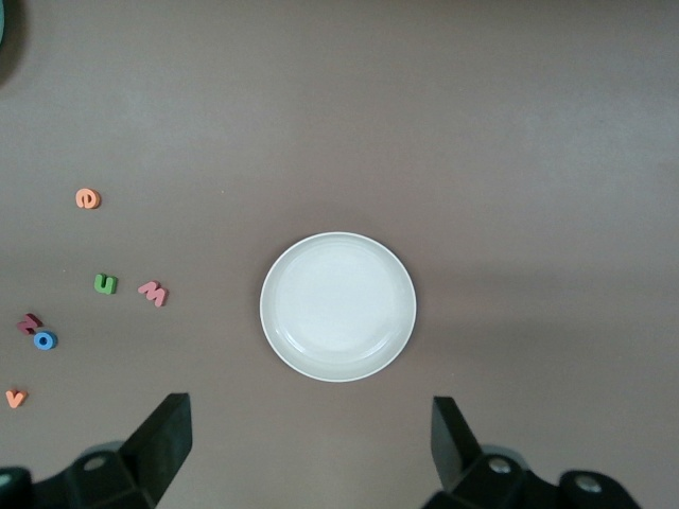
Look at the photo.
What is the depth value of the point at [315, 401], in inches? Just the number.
22.4
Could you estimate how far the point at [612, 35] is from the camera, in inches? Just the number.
19.1
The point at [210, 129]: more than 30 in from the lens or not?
No
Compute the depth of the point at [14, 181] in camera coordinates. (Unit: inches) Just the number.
20.3
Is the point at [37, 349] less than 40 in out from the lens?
Yes
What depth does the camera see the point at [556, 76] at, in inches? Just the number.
19.4
